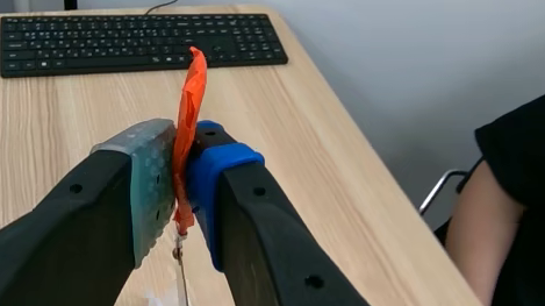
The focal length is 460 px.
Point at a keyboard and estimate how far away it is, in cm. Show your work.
Position in the image: (41, 45)
Edges: (0, 47), (280, 43)
Span in pixels = sqrt((280 - 0)**2 + (47 - 43)**2) = 280 px
Actual span ~ 41.8 cm
Depth = focal length * actual span / span in pixels = 460 * 41.8 / 280 = 68.7 cm
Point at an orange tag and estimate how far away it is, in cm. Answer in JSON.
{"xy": [186, 141], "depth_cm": 11.9}
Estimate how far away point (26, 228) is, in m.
0.07
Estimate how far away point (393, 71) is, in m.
0.83
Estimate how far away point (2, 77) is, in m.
0.59
